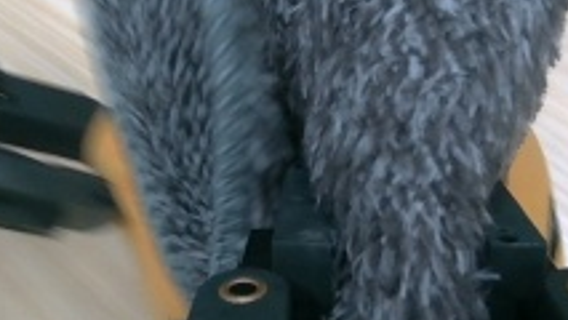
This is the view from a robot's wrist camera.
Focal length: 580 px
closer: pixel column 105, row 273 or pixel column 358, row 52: Pixel column 358, row 52.
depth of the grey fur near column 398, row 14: 3 inches.
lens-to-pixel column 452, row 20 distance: 3 inches.
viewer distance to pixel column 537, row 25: 3 inches.
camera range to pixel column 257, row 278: 3 inches.
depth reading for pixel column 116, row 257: 9 inches.
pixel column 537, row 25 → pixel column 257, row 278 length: 2 inches.
